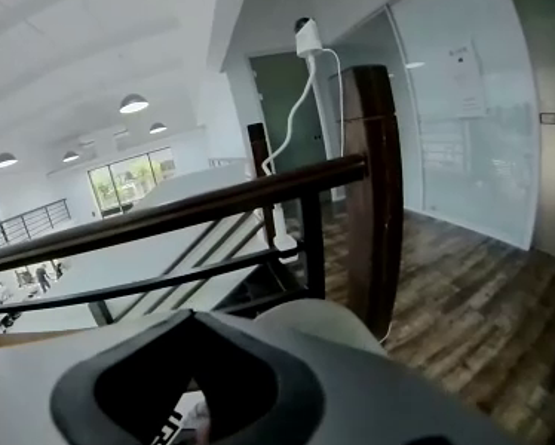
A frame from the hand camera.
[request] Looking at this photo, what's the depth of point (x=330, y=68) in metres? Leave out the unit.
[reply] 3.05
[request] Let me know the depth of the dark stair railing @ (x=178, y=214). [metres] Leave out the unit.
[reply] 0.53
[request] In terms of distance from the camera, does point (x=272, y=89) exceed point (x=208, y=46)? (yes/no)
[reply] Yes
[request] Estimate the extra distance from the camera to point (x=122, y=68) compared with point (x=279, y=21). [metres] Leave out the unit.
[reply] 0.61
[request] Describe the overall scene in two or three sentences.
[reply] The view is from an upper level of a bright indoor space, with a dark railing and a thick wooden post in front. A white device on a flexible stand rises beside the post, and frosted glass panels stand over a wood-look floor on the right. Beyond the railing is an open area with dome-shaped hanging lights and a large window.
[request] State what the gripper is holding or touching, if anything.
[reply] Nothing clearly visible
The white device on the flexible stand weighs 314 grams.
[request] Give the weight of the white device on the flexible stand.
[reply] The white device on the flexible stand weighs 314 grams.
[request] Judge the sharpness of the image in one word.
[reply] Soft
